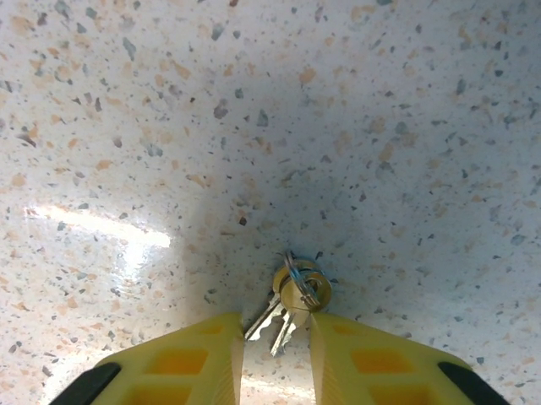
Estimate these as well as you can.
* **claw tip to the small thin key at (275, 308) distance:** 0.6 centimeters.
